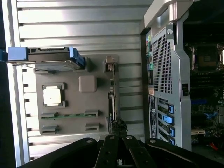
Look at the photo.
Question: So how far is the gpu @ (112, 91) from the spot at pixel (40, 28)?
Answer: They're about 0.261 metres apart.

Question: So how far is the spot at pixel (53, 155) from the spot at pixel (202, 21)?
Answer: They're about 0.441 metres apart.

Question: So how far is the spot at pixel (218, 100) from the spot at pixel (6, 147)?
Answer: They're about 0.597 metres apart.

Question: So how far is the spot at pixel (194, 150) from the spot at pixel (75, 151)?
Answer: They're about 0.379 metres apart.

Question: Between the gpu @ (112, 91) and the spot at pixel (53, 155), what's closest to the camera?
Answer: The spot at pixel (53, 155), I think.

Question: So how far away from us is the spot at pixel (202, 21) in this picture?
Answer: Depth: 0.357 metres.

